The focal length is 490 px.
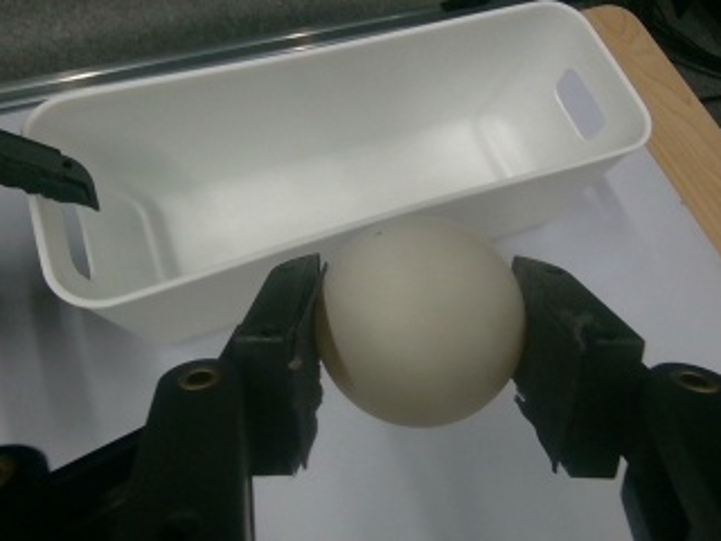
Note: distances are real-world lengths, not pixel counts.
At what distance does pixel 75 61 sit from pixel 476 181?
1213 millimetres

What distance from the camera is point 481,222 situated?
0.26 meters

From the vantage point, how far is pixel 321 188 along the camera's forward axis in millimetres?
312

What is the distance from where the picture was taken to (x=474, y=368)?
0.277 feet

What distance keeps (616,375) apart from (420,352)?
0.03 metres

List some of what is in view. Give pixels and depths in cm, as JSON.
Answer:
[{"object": "cream ball", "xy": [415, 323], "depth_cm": 8.4}, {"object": "white bin", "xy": [341, 145], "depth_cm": 31.0}]

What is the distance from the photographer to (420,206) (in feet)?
0.68

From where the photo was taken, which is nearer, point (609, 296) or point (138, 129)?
point (138, 129)

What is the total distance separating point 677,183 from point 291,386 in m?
0.39

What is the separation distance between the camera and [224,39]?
123.3 centimetres

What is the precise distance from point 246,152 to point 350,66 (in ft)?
0.26

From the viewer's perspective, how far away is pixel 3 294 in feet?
0.88

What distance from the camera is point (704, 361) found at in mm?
299

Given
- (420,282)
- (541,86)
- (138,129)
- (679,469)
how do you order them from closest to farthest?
(679,469) < (420,282) < (138,129) < (541,86)

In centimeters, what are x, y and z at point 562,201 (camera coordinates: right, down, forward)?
(11.5, -3.9, 27.8)

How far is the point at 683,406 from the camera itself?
0.06m

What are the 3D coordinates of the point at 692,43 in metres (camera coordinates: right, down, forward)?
(0.884, -0.602, 1.279)

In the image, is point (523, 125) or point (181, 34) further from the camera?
point (181, 34)
